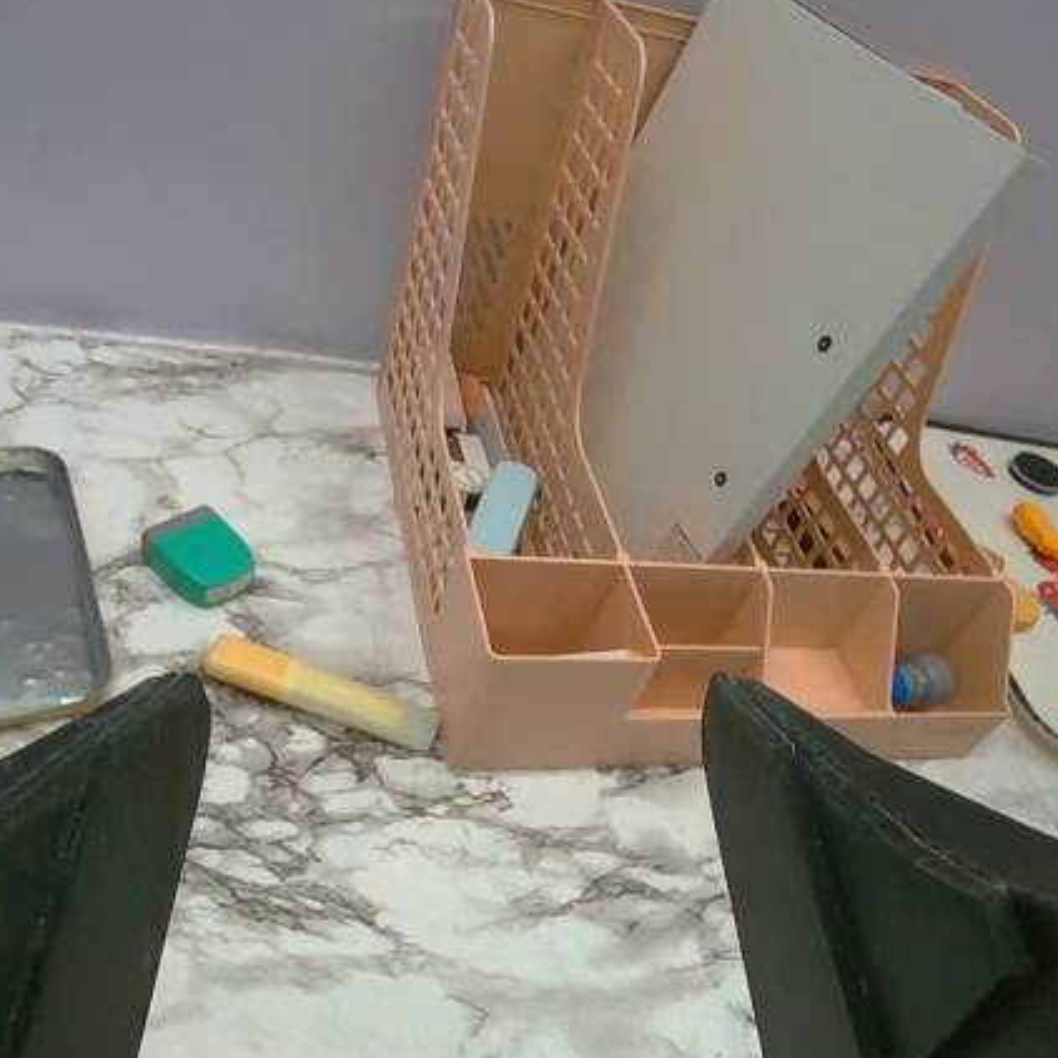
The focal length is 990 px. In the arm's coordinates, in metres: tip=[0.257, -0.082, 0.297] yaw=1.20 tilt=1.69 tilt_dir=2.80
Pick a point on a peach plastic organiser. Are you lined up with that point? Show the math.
Peach plastic organiser: pixel (530, 675)
Where the gripper would land, going straight down: below the picture
Offset right in the picture ≈ 0.074 m
Offset up in the picture ≈ 0.197 m
Picture right, in the arm's axes = (cos(yaw), sin(yaw)) = (cos(1.20), sin(1.20)) = (0.362, 0.932)
Picture up, in the arm's axes = (-sin(yaw), cos(yaw)) = (-0.932, 0.362)
Move = offset right * picture right + offset up * picture up = 0.074 * (0.362, 0.932) + 0.197 * (-0.932, 0.362) = (-0.157, 0.140) m
Goal = tip + move = (0.257, -0.082) + (-0.157, 0.140) = (0.100, 0.058) m
Length of the move = sqrt((-0.157)^2 + 0.140^2) = 0.210 m
Lined up (within 0.02 m)? 0.210 >= 0.02, so no
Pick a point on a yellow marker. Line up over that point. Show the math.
Yellow marker: pixel (234, 663)
Where the gripper would land, going straight down: below the picture
Offset right in the picture ≈ -0.060 m
Offset up in the picture ≈ 0.227 m
Picture right, in the arm's axes = (cos(yaw), sin(yaw)) = (cos(1.20), sin(1.20)) = (0.362, 0.932)
Picture up, in the arm's axes = (-sin(yaw), cos(yaw)) = (-0.932, 0.362)
Move = offset right * picture right + offset up * picture up = -0.060 * (0.362, 0.932) + 0.227 * (-0.932, 0.362) = (-0.233, 0.026) m
Goal = tip + move = (0.257, -0.082) + (-0.233, 0.026) = (0.024, -0.056) m
Length of the move = sqrt((-0.233)^2 + 0.026^2) = 0.234 m
Lined up to begin with (within 0.02 m)? 0.234 >= 0.02, so no
